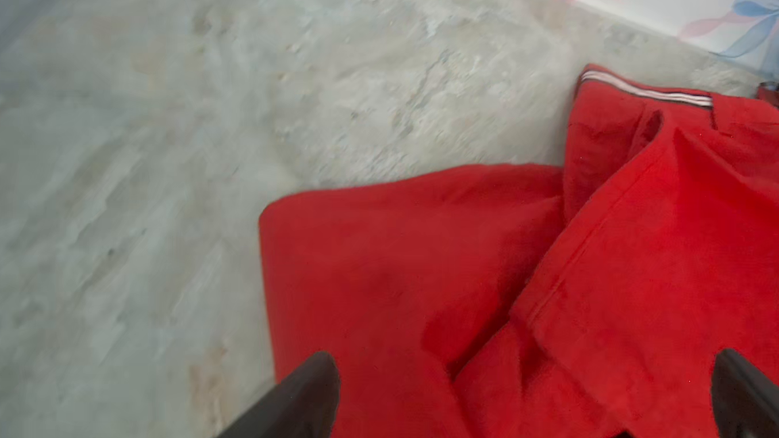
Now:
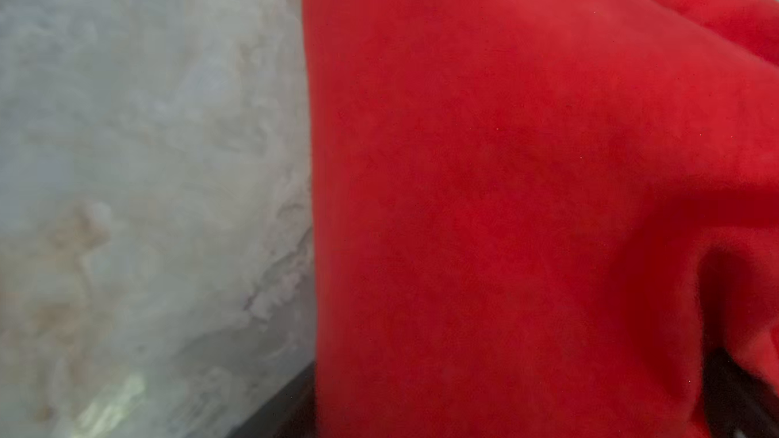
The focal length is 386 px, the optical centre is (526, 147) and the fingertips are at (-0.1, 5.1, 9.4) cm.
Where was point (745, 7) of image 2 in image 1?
[484, 177]
